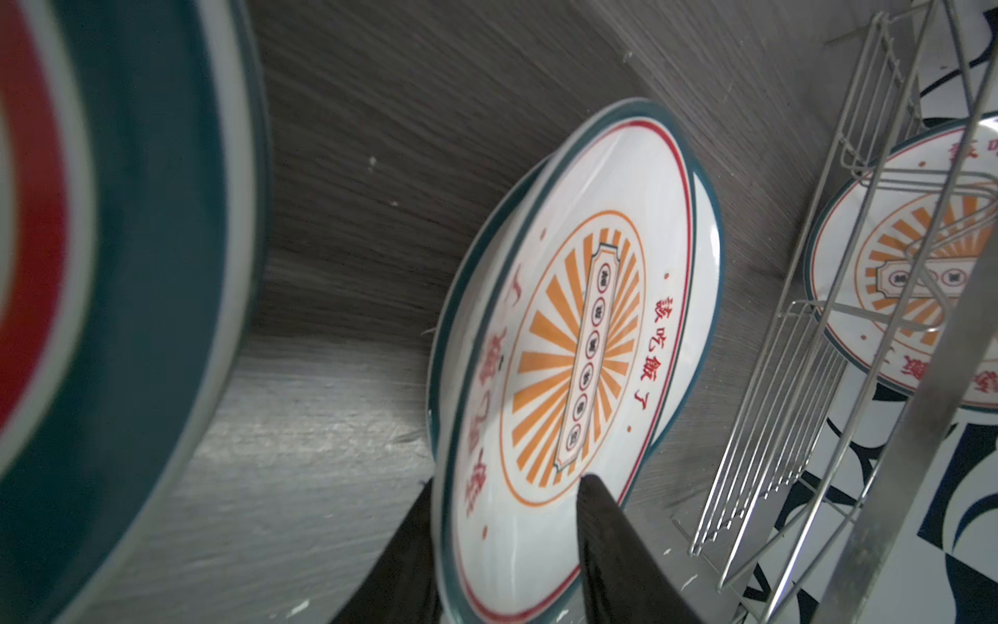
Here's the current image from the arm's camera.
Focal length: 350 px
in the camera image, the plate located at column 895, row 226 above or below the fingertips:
above
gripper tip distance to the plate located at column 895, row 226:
34 centimeters
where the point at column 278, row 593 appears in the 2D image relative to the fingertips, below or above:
below
